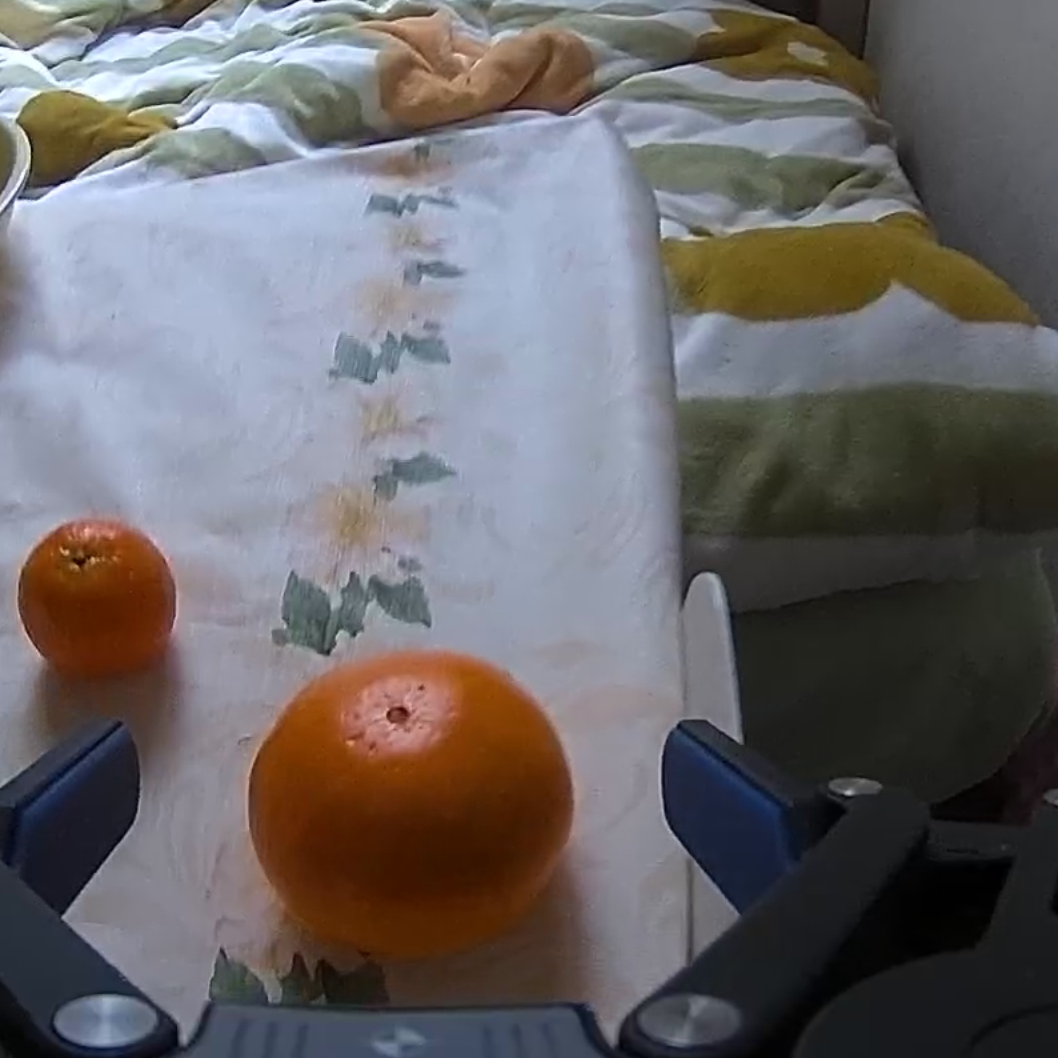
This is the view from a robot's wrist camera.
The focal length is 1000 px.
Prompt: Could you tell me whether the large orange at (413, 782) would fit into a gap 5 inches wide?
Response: Yes

